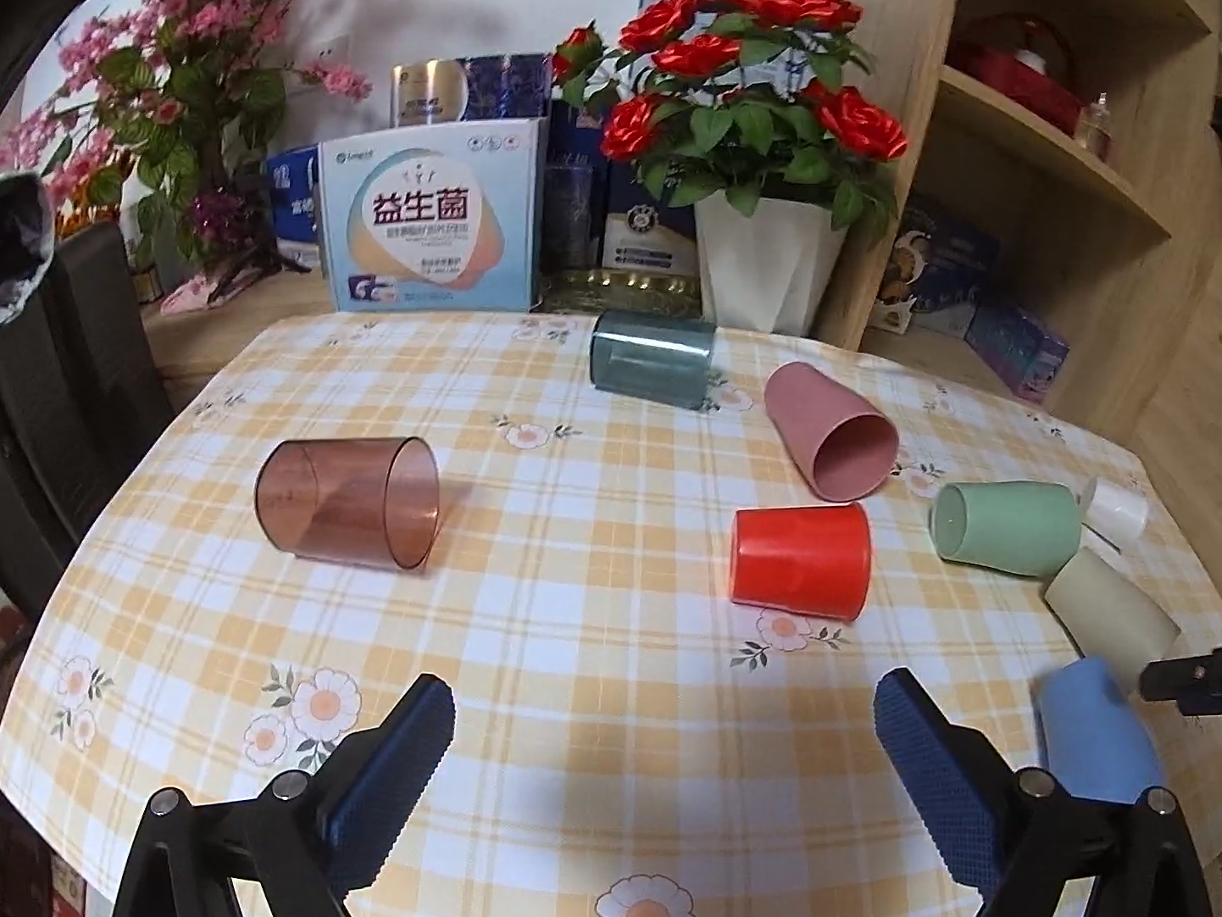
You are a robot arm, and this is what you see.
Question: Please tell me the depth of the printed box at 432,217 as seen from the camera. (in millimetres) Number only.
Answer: 481

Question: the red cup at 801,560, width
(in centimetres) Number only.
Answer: 7.1

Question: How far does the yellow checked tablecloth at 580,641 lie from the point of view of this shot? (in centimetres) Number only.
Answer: 25.4

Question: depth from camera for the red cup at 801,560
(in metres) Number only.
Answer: 0.248

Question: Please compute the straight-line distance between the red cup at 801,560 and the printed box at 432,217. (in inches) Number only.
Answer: 21.6

